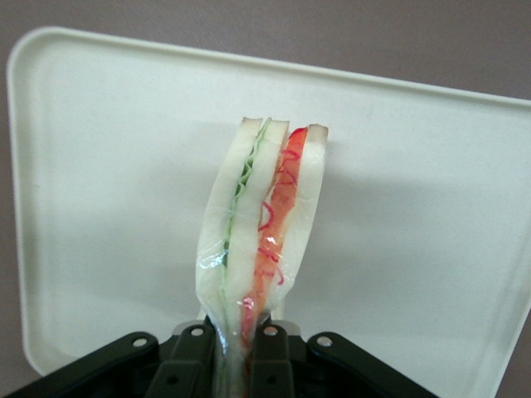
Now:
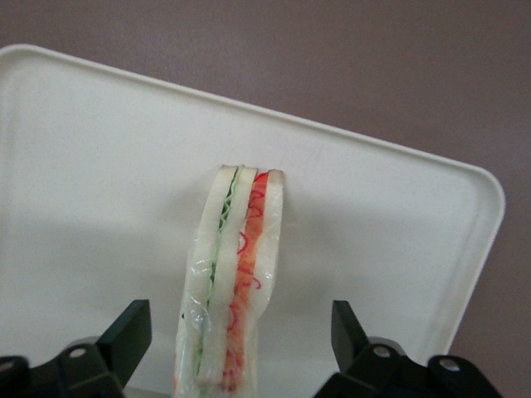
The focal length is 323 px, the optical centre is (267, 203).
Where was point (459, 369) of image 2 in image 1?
on the gripper
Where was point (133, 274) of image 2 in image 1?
[184, 258]
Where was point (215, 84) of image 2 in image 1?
[250, 46]
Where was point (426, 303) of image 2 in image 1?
[501, 265]
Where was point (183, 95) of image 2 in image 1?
[217, 63]
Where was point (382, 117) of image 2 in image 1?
[440, 60]
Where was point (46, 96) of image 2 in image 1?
[77, 81]
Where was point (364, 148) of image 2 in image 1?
[421, 98]
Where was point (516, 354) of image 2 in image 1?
out of view
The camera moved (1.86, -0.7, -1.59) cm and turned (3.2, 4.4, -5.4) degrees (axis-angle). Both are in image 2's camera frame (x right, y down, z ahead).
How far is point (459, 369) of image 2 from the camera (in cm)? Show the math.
Match in image 1: it moves with the camera, so can't triangulate
Depth by eye: about 9.4 cm
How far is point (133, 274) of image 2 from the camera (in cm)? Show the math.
Match in image 1: (184, 258)
Lens distortion: small
Without the rotation = (184, 258) rotated by (-3.2, -4.4, 5.4) degrees = (150, 269)
Shift in x = 150 - 133 = 17 px
Pixels from centre = 150 - 267 = -117 px
Depth = (focal length * move right - pixels from centre * move ahead) / shift = (323 * 1.86 - (-117) * (-1.59)) / 17 = (600.78 - 186.03) / 17 = 414.75 / 17 = 24.4 cm
